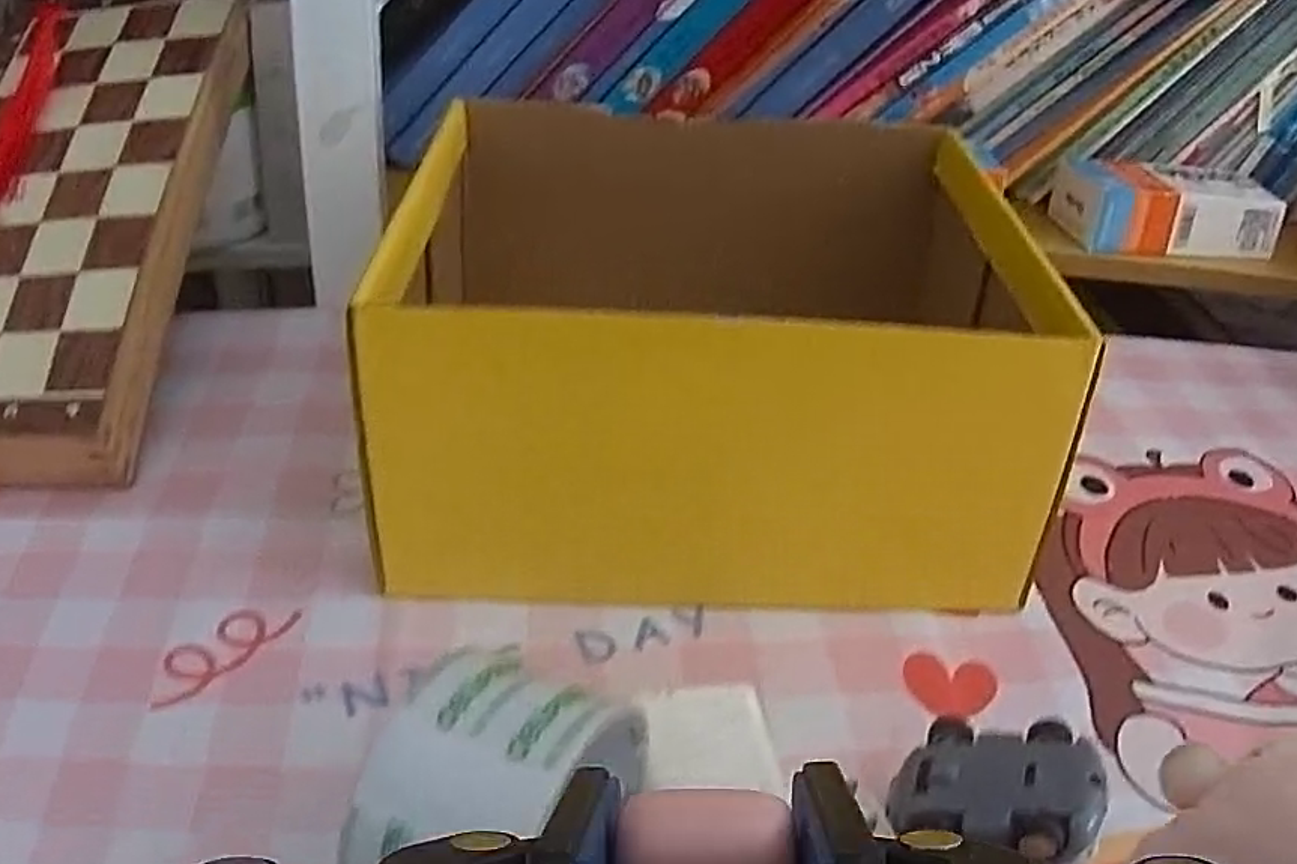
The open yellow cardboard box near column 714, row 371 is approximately 24cm in width.
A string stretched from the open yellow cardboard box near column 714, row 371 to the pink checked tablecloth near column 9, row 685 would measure 27cm.
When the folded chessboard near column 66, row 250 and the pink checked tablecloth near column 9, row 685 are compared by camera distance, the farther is the folded chessboard.
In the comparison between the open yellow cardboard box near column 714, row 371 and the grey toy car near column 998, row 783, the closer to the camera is the grey toy car.
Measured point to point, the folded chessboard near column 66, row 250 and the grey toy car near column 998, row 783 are 43cm apart.
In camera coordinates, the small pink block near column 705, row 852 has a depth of 13cm.
